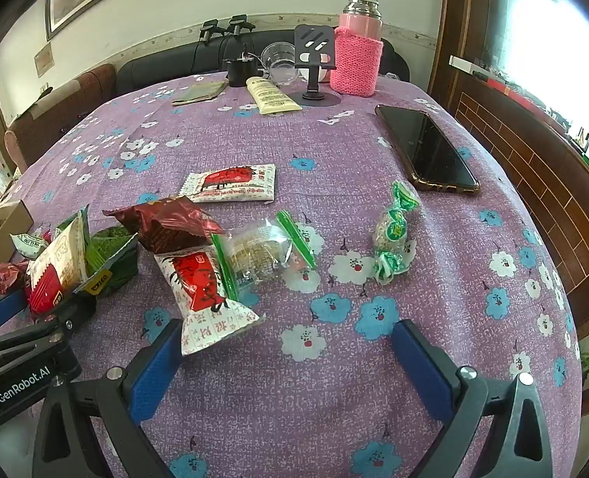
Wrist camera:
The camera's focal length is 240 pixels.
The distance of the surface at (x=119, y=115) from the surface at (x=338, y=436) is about 59 centimetres.
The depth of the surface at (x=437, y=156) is 19 centimetres.
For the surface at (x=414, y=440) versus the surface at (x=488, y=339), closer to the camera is the surface at (x=414, y=440).
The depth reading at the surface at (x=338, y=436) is 8 centimetres.
